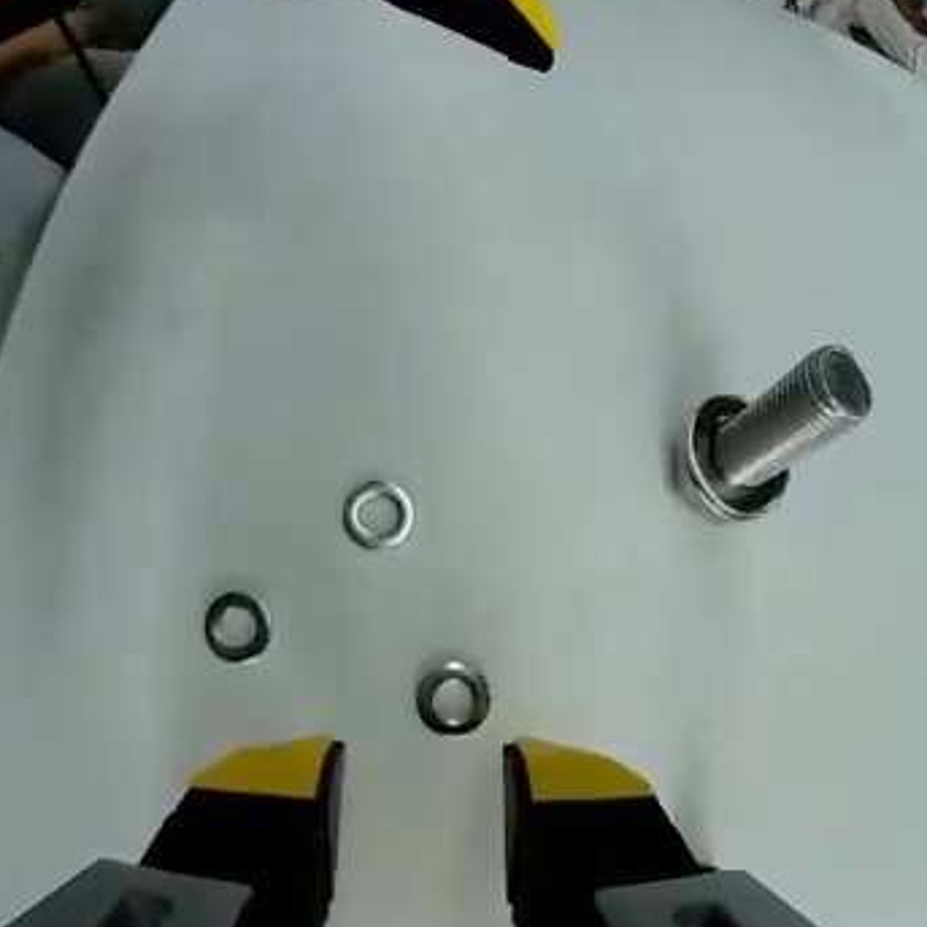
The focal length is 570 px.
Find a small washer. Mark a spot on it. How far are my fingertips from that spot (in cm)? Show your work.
Where the fingertips would meet: pixel (416, 755), depth ≈ 12.5 cm
Small washer: pixel (452, 671), depth ≈ 14.3 cm
Forward = object depth − fingertip depth = 14.3 − 12.5 = 1.8 cm
Right of the fingertips ≈ 1.0 cm
Down from the fingertips ≈ -1.6 cm
Distance = √(forward² + right² + down²) = √(1.8² + 1.0² + (-1.6)²) = 2.6 cm
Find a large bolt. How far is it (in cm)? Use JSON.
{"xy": [741, 447], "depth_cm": 12.8}
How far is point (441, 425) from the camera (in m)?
0.162
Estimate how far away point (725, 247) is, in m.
0.182
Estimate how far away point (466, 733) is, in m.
0.138
